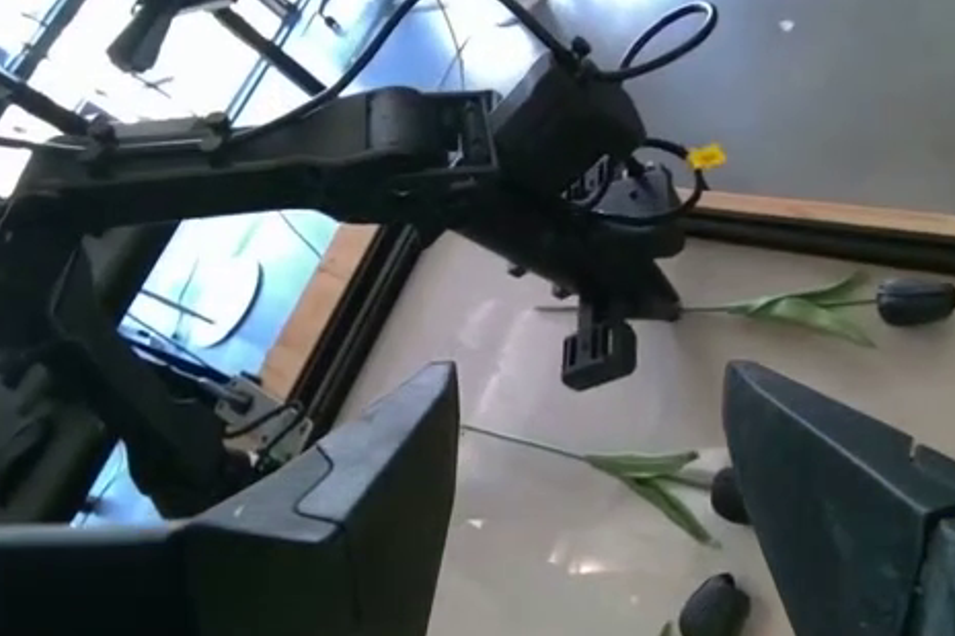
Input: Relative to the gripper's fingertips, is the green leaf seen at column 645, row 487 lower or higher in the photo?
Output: lower
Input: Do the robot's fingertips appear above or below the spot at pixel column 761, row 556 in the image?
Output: above
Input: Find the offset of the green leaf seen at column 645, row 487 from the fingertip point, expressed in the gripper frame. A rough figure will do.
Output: right 2 inches, down 10 inches and forward 12 inches
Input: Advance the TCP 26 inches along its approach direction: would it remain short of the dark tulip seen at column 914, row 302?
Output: no
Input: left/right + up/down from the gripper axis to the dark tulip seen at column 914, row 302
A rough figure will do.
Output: right 8 inches and down 4 inches
